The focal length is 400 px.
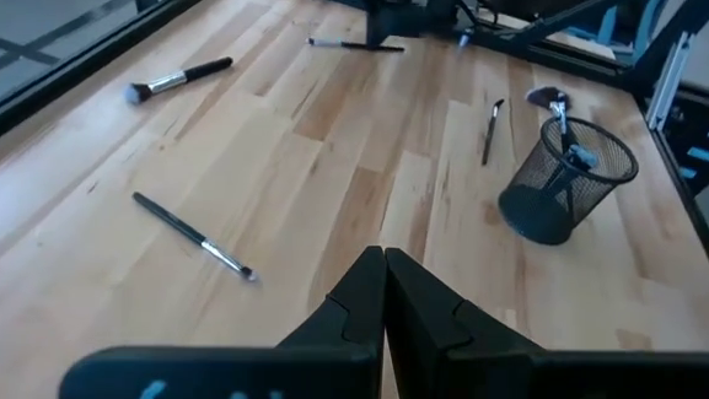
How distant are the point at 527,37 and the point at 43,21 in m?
2.457

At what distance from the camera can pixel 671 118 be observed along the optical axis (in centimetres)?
71.0

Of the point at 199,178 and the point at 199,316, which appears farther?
the point at 199,178

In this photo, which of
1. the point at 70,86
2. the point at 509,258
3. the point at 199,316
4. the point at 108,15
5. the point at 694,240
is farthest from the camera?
the point at 108,15

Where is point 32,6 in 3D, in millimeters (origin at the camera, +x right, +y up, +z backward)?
(-1741, 1043, -2128)

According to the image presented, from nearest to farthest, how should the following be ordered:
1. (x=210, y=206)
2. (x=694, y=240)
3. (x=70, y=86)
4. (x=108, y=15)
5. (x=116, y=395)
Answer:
(x=116, y=395)
(x=210, y=206)
(x=70, y=86)
(x=694, y=240)
(x=108, y=15)

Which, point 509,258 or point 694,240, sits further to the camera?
point 694,240

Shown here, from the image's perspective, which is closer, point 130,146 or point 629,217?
point 130,146

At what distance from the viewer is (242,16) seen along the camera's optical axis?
607 mm

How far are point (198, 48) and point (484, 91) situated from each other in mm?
410

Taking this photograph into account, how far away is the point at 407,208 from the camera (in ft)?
1.325

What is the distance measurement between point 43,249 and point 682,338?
0.545m

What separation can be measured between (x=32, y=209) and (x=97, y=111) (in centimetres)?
13.5

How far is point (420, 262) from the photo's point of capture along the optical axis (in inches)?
14.22

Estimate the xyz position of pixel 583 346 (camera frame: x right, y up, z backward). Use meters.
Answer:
(0.193, -0.124, -0.333)

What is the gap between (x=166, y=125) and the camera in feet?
1.360

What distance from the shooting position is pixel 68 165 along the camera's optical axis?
35.6 centimetres

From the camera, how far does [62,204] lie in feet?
1.075

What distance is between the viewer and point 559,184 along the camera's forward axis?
1.181ft

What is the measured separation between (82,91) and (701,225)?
0.726 m

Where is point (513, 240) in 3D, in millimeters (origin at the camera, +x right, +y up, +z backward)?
(160, -41, -402)

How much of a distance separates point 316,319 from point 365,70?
54.4 centimetres

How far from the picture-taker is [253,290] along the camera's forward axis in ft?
1.019
